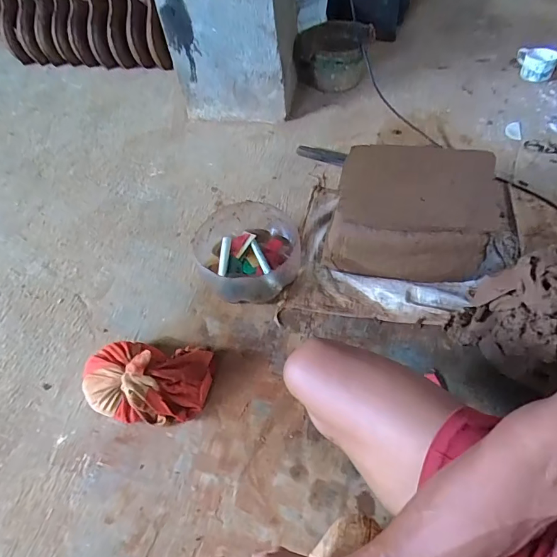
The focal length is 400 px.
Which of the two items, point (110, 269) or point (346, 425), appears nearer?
point (346, 425)

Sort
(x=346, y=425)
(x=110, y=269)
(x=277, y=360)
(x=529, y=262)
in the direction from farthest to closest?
(x=110, y=269), (x=277, y=360), (x=529, y=262), (x=346, y=425)

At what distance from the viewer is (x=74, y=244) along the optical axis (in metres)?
1.07

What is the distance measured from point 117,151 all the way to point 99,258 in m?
0.48

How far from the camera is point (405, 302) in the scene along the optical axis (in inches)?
34.34

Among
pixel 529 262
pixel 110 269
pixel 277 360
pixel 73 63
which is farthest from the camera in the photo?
pixel 73 63

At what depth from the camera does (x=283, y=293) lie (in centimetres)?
91.4

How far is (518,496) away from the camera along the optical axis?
12.61 inches

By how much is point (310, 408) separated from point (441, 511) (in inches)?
9.64

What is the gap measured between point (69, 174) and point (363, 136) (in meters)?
0.97

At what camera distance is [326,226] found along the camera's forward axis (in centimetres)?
103.0

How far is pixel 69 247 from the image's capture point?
1072 millimetres

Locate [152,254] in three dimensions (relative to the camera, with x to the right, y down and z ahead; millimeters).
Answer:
(-329, -62, 1037)

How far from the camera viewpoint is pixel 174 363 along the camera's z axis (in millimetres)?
782

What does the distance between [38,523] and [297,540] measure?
446mm

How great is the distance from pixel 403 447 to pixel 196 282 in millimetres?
650

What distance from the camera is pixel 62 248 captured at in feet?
3.52

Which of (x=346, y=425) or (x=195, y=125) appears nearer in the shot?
(x=346, y=425)

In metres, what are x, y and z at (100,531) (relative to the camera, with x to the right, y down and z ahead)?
(-0.301, 0.428, 0.672)

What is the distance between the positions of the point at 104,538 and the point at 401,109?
1.50 metres

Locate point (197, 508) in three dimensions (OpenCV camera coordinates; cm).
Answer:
(-13.9, 39.5, 68.3)

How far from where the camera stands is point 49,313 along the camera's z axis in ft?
3.12

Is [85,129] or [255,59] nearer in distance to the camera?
[255,59]
